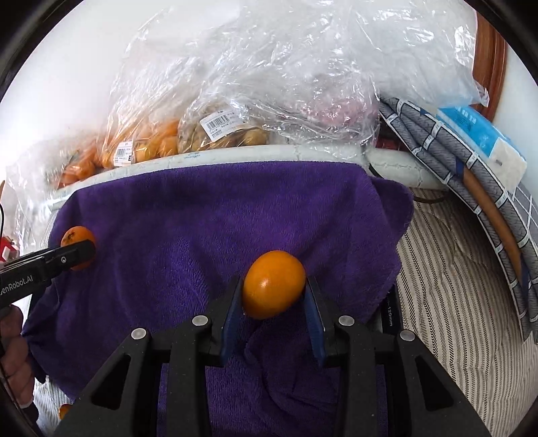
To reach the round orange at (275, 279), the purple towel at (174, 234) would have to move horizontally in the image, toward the right.
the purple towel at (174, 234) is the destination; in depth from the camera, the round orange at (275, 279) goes farther
